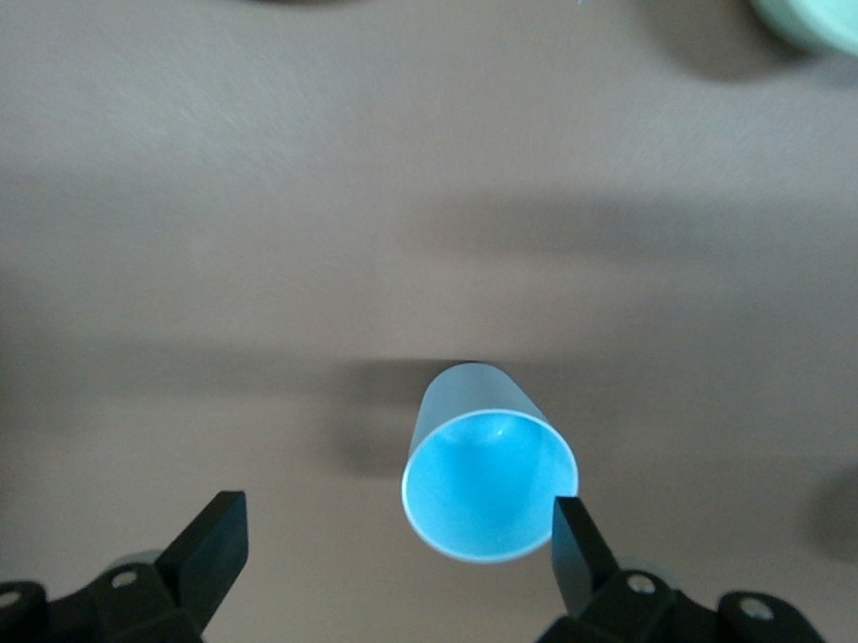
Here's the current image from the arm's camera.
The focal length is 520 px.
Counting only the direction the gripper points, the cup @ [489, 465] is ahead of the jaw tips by 13 centimetres.
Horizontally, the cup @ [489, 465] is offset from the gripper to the right.
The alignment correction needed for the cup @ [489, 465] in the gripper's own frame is 4 centimetres right and 3 centimetres down.
